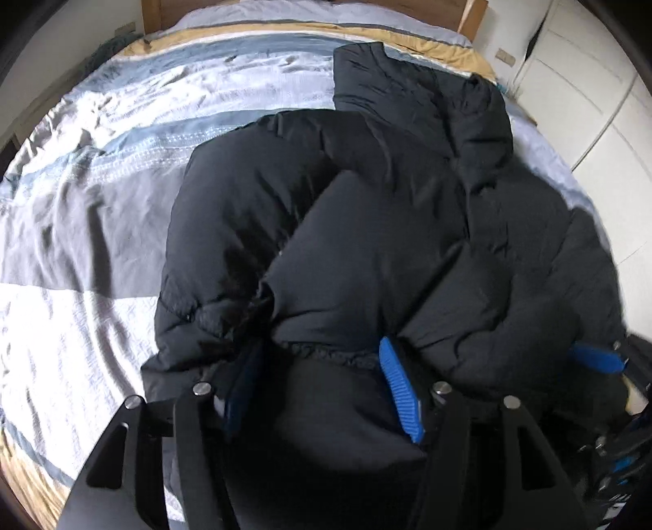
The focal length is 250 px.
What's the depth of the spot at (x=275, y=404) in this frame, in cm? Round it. 9
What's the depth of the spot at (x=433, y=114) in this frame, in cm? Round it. 22
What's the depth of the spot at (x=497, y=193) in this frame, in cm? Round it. 20
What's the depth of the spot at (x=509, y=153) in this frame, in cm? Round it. 24
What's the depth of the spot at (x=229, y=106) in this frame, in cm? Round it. 27
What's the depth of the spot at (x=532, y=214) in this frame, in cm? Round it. 19
